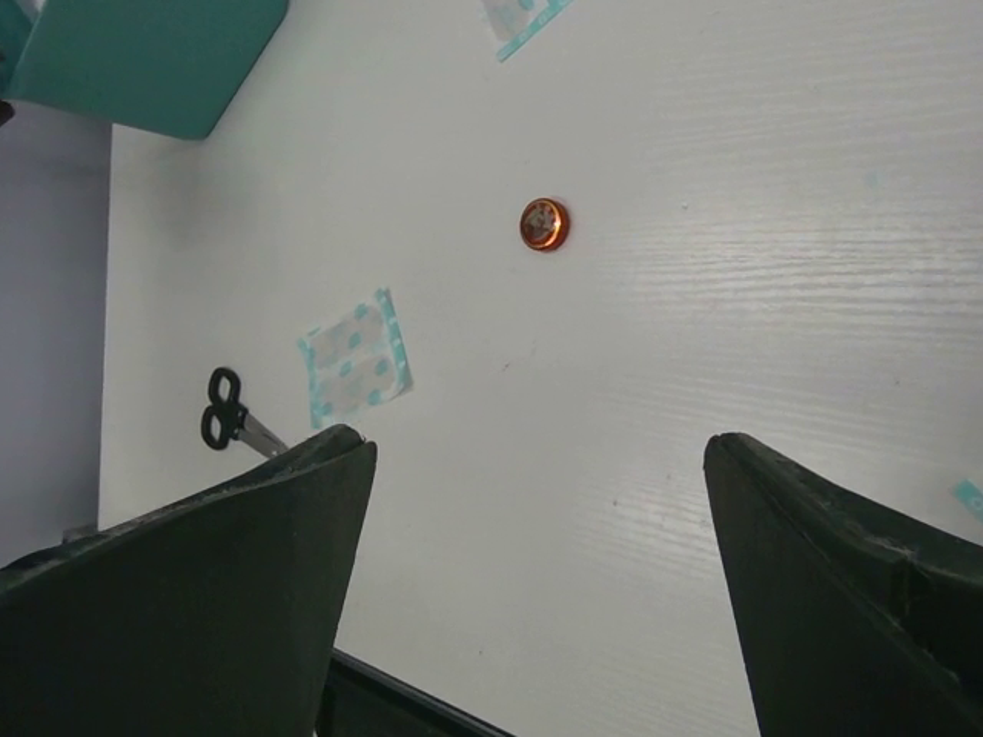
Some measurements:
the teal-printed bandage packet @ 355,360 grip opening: 6 cm.
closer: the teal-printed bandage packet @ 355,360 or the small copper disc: The small copper disc.
